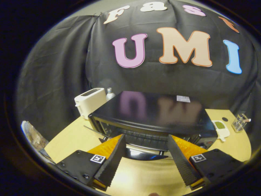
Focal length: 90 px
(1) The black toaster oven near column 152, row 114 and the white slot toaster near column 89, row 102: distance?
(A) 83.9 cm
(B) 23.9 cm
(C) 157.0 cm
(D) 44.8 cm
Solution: D
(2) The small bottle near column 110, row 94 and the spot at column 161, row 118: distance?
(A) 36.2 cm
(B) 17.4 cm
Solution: A
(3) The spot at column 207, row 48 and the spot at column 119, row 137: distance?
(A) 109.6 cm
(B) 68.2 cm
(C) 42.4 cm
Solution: B
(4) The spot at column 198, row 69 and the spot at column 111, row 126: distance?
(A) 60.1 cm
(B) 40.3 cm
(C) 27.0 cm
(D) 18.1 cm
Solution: A
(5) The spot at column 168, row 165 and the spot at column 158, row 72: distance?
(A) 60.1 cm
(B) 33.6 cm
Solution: A
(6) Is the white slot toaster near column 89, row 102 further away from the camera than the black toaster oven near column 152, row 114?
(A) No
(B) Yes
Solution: B
